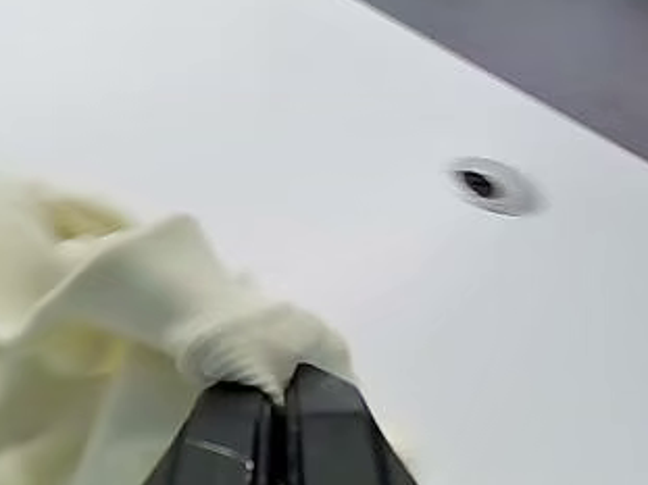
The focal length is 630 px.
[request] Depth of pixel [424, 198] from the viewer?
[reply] 372 mm
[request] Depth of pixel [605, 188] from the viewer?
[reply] 428 mm
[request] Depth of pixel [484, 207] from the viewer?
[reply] 378 mm
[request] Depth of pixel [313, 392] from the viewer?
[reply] 83 mm
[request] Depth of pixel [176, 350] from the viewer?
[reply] 94 mm
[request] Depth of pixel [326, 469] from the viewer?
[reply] 68 mm
